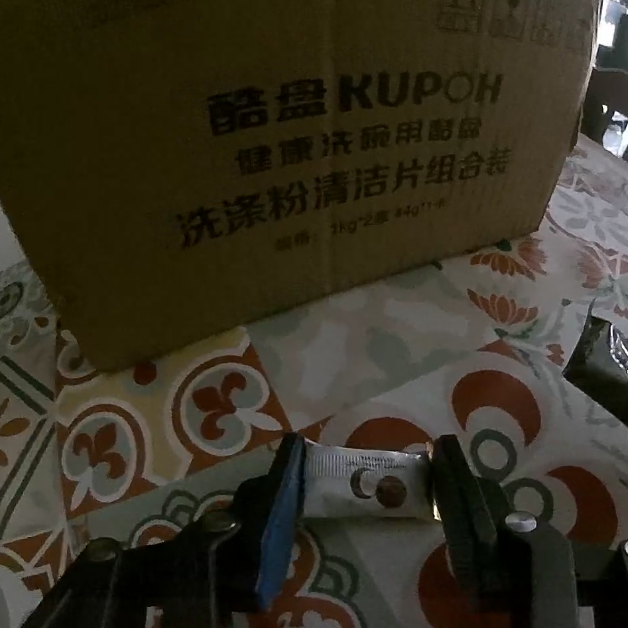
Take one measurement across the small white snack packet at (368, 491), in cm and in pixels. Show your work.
Actual size ~ 2.0 cm
Edge pixels: (367, 516), (370, 449)
Size in pixels = sqrt((370 - 367)**2 + (516 - 449)**2) = 67 px
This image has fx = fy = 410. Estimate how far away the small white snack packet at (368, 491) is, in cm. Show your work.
Depth = focal length * actual size / size in pixels = 410 * 2.0 / 67 = 12.2 cm
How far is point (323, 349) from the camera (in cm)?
15.5
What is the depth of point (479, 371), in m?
0.15
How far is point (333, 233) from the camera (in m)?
0.14
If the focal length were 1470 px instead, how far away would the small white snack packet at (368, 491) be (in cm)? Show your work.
Depth = focal length * actual size / size in pixels = 1470 * 2.0 / 67 = 43.9 cm
